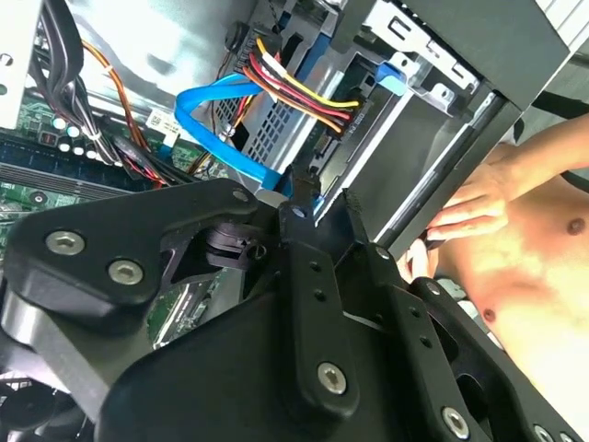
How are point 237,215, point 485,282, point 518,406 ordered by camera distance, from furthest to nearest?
point 485,282 > point 237,215 > point 518,406

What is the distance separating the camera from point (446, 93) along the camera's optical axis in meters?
0.194

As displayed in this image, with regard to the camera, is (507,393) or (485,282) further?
(485,282)

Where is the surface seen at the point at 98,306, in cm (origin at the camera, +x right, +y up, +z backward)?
(-3.3, -1.5, -6.2)

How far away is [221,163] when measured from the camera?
0.890 feet

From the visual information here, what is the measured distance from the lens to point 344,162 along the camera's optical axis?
205mm

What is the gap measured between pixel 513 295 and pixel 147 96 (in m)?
0.679

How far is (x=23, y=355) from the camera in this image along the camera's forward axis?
0.219ft

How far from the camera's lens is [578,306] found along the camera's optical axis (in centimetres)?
58.5

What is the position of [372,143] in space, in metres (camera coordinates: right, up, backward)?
(0.044, 0.042, -0.201)

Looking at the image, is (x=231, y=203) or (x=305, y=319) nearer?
(x=305, y=319)

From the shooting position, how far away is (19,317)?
6.3cm

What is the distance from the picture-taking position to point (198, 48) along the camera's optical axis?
0.280 m

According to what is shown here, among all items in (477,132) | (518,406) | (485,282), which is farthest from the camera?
(485,282)

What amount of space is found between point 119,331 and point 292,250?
0.043 metres

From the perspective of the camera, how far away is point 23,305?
2.44 inches

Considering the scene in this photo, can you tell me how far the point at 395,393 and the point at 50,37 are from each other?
0.172 meters

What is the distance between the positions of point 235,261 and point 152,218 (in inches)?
1.28

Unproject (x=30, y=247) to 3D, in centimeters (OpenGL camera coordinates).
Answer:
(-4.5, -0.5, -6.2)

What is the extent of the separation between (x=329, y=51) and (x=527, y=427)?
0.175 metres

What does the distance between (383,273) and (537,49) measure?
153mm

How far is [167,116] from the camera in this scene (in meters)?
0.247

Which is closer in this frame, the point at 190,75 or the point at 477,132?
the point at 477,132
